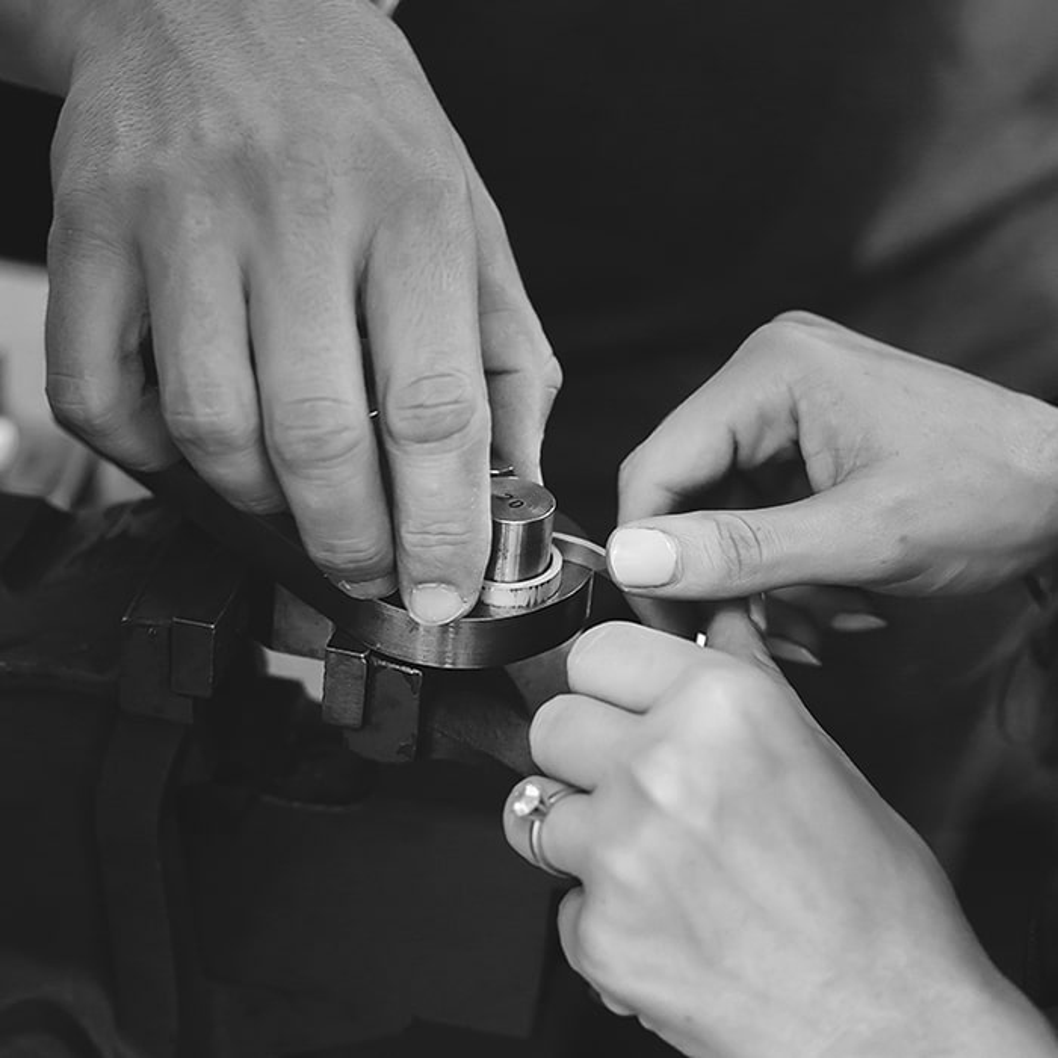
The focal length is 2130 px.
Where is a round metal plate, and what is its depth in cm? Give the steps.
Pixel: (478, 624)
Edge pixels: (363, 643), (590, 606)
Size in pixels = sqrt((590 - 363)^2 + (643 - 606)^2) = 230 px
Physical size ≈ 4.8 cm
Depth = focal length * physical size / size in pixels = 2130 * 4.8 / 230 = 44.5 cm
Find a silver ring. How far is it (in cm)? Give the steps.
Pixel: (537, 816)
Edge pixels: (535, 783), (547, 872)
Size in pixels = sqrt((547 - 535)^2 + (872 - 783)^2) = 90 px
Physical size ≈ 1.8 cm
Depth = focal length * physical size / size in pixels = 2130 * 1.8 / 90 = 42.6 cm
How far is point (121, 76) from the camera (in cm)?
44.1
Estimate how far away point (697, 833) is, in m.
0.398
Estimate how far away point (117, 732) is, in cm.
46.3
